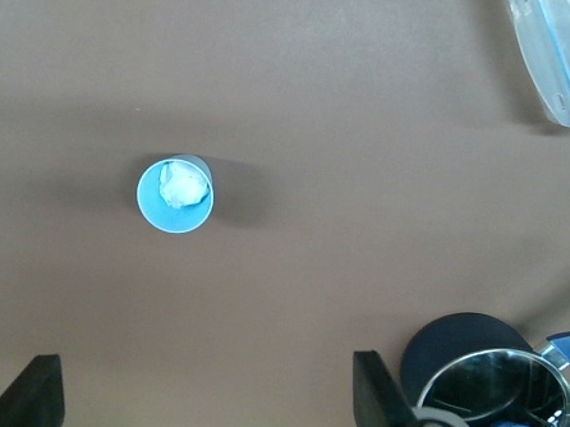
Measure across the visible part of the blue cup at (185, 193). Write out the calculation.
True span: about 8.3 cm
Edge pixels: (137, 199), (213, 190)
Span in the image = sqrt((213 - 137)^2 + (199 - 190)^2) = 77 px
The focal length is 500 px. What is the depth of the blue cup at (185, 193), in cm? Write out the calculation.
Distance = focal length * true span / span in the image = 500 * 8.3 / 77 = 53.9 cm
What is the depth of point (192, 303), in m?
0.61
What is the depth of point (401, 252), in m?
0.58
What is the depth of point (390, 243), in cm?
57.8
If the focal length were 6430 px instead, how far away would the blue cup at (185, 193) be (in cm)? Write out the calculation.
Distance = focal length * true span / span in the image = 6430 * 8.3 / 77 = 693.1 cm
